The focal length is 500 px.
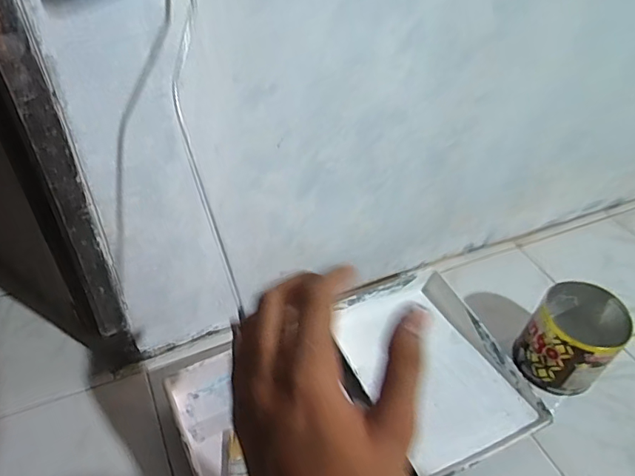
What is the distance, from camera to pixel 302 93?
2.432ft

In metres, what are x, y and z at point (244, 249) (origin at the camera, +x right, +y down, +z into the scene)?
(-0.135, 0.022, 0.903)

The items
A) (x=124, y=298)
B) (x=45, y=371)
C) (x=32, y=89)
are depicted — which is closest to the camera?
(x=32, y=89)

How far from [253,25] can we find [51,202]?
35.9 cm

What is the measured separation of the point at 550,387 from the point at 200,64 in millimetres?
869

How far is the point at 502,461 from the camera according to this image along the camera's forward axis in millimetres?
860

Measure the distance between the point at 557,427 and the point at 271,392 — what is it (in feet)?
2.965

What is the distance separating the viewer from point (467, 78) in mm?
890

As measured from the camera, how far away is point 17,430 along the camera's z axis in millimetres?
854

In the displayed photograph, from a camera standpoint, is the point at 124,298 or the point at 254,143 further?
the point at 124,298

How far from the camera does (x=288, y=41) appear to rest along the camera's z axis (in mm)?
677

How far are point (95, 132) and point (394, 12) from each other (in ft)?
1.436

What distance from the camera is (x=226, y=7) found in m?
0.611

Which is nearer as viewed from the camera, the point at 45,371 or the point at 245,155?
the point at 245,155

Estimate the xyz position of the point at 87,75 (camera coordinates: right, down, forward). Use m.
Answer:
(-0.271, -0.190, 0.582)

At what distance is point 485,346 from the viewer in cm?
100.7

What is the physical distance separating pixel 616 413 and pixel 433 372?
40.9 centimetres

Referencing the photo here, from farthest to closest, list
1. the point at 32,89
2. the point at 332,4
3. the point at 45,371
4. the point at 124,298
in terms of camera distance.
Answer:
the point at 45,371, the point at 124,298, the point at 332,4, the point at 32,89

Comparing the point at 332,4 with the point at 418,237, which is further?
the point at 418,237

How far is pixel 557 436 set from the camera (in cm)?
94.8

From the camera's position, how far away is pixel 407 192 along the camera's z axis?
3.362 ft

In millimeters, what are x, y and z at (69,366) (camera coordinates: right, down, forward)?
(-500, 259, 955)

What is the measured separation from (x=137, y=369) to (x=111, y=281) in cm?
24.9
